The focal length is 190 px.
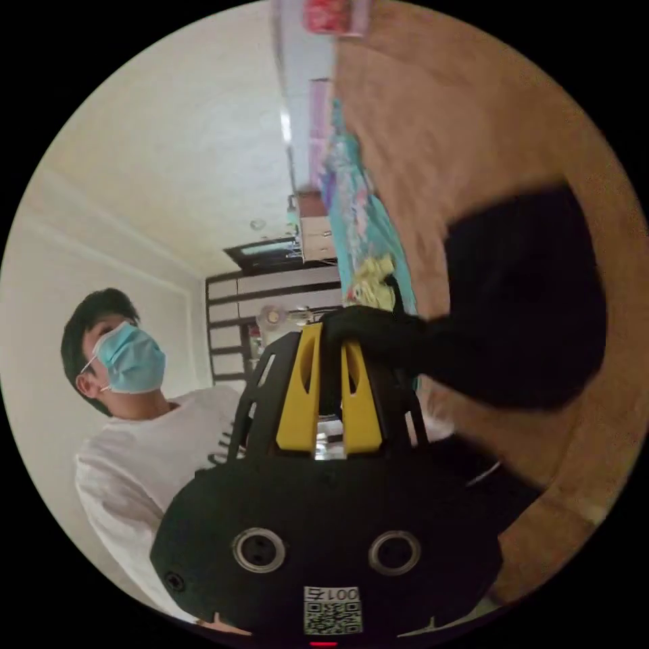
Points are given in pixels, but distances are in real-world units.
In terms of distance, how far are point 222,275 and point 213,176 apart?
3182 mm

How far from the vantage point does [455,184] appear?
0.303 meters

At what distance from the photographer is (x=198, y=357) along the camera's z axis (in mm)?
3828

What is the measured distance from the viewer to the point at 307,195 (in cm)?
200.9

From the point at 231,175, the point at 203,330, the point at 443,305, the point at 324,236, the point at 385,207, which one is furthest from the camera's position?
the point at 203,330

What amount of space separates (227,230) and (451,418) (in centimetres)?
345.8

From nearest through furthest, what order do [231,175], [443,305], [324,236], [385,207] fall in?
[443,305], [385,207], [231,175], [324,236]

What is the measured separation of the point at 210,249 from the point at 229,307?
1596 millimetres

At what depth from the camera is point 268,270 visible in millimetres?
4326

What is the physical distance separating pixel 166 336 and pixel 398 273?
3979 millimetres

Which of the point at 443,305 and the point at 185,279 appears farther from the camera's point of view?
the point at 185,279

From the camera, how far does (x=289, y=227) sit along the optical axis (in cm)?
286.4

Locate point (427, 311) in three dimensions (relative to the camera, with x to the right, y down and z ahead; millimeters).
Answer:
(312, -63, 547)

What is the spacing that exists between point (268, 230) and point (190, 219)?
1268 mm

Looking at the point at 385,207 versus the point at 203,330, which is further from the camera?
the point at 203,330

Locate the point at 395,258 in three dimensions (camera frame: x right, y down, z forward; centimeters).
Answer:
(26.9, -29.2, 70.0)

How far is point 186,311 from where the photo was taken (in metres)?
3.512

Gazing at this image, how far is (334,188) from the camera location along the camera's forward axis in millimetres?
1487

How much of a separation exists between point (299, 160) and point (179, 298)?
3.520 meters

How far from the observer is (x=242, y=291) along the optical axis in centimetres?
430.8

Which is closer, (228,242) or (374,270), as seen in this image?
(374,270)

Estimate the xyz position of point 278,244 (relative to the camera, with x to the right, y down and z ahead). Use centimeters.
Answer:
(-96.2, -170.7, 342.9)

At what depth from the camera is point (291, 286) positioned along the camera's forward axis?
4.364m
